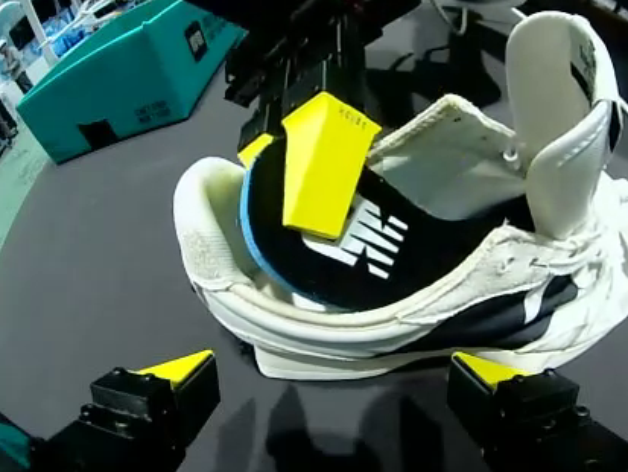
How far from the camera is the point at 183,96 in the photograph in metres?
0.359

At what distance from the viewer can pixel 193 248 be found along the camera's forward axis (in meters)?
0.106

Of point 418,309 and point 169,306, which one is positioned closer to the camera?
point 418,309

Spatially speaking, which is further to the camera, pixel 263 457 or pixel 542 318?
pixel 263 457

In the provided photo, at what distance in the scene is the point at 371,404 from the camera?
163mm

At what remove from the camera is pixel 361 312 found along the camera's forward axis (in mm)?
107

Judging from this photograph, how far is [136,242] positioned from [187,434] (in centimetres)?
23.7

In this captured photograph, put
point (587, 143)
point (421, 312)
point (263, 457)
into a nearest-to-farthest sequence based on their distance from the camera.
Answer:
point (587, 143)
point (421, 312)
point (263, 457)

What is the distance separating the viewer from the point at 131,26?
53.9cm

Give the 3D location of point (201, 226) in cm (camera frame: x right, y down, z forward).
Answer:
(-3.8, -0.3, 10.3)

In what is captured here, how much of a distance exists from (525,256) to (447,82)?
32.0cm

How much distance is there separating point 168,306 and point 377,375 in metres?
0.160

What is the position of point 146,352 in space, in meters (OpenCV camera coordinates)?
(-0.127, 0.084, 0.206)

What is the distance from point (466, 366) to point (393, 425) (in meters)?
0.088

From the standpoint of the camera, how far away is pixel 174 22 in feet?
1.030

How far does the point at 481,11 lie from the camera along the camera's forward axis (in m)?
0.500

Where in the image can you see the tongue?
(557, 107)

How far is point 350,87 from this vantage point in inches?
3.72
